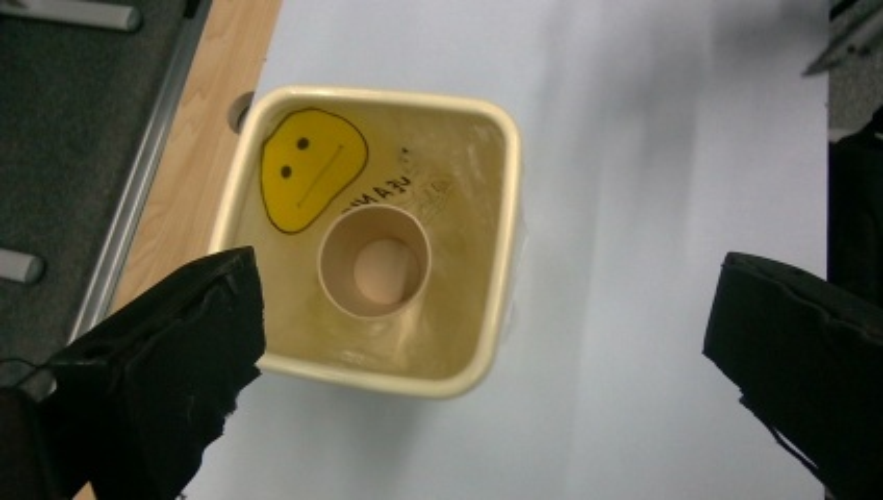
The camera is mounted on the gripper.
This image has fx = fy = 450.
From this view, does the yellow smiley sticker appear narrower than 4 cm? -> No.
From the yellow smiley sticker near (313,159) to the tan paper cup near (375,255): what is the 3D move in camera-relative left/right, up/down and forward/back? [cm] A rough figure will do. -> Right 3 cm, down 6 cm, forward 6 cm.
